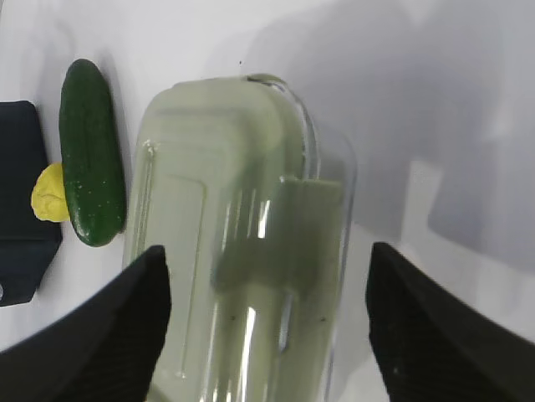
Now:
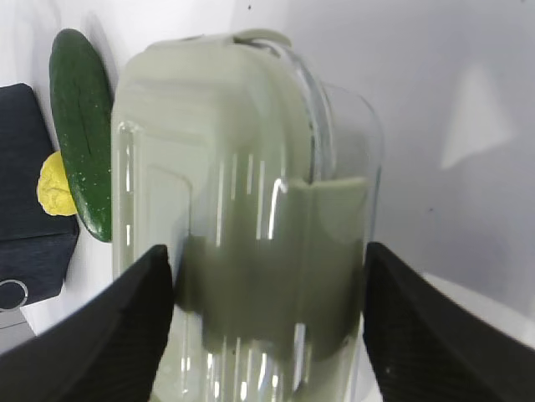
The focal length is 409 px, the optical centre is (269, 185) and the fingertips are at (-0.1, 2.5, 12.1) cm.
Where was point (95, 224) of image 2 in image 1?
[84, 228]
